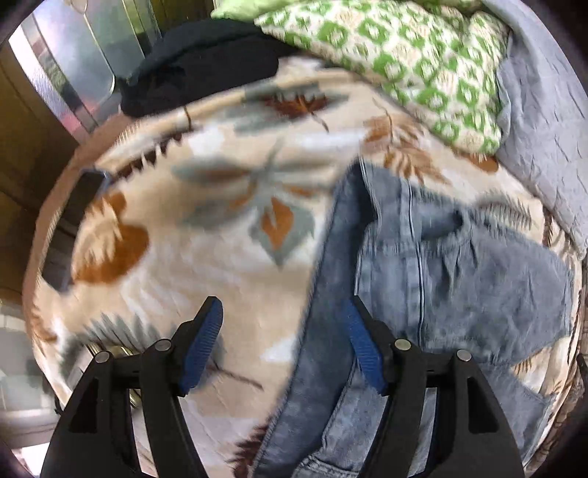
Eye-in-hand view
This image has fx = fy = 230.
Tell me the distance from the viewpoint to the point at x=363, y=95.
Around 26.9 cm.
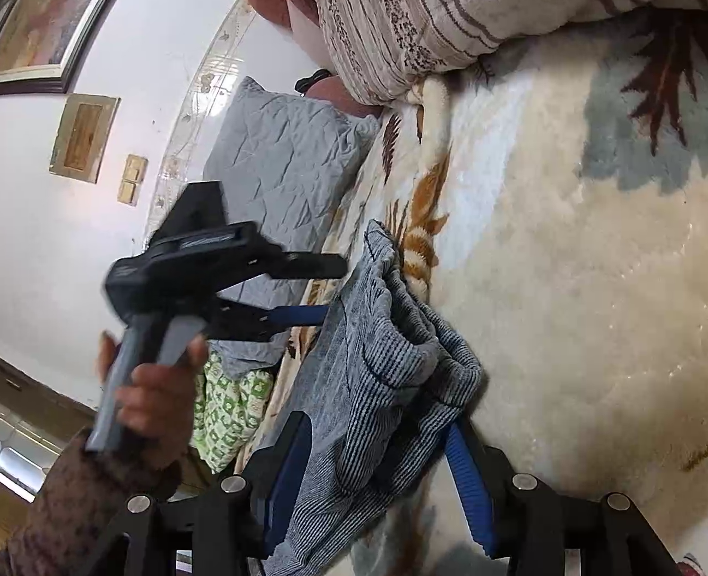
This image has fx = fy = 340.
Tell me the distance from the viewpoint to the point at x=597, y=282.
Around 6.8 cm.
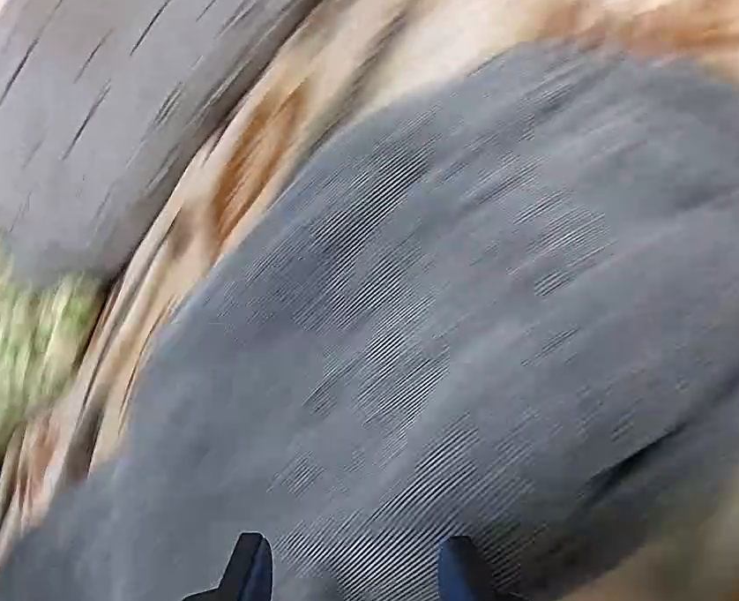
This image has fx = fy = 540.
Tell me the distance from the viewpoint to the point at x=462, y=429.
Around 13.2 cm.
